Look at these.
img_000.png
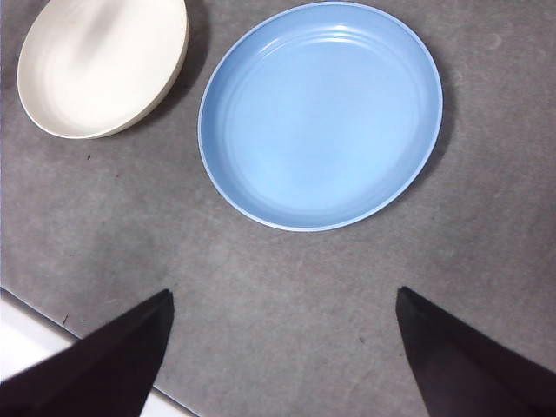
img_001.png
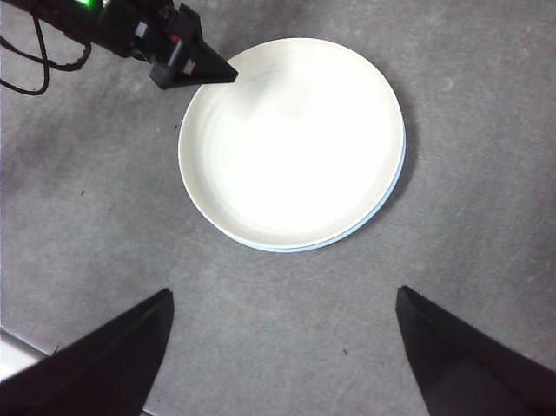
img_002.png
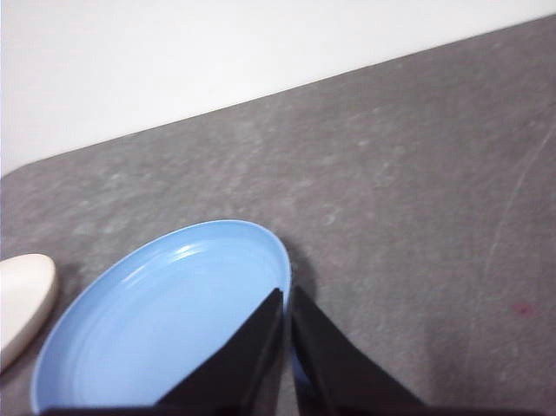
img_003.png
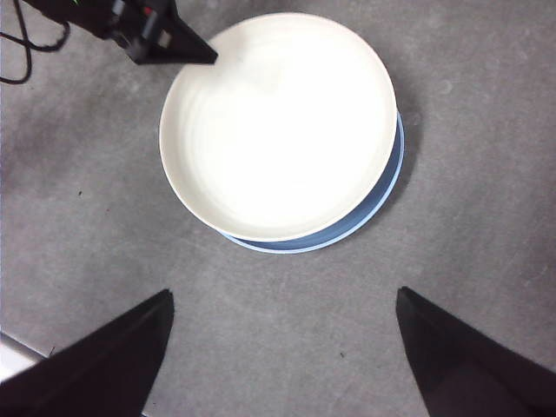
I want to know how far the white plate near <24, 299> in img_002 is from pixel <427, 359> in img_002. 39.3 centimeters
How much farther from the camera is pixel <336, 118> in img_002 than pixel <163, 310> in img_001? 42.5 centimeters
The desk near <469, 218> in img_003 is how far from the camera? 32.5 centimeters
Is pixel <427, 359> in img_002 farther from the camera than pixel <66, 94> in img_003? Nope
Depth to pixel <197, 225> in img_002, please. 36.7 centimeters
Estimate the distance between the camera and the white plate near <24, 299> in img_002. 40.4 centimeters
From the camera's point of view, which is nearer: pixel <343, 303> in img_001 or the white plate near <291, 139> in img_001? Pixel <343, 303> in img_001
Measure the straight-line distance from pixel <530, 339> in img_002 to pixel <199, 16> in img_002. 65.6 centimeters
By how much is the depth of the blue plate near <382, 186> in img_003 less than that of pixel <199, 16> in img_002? 33.2 centimeters
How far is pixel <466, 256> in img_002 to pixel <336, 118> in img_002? 31.5 centimeters
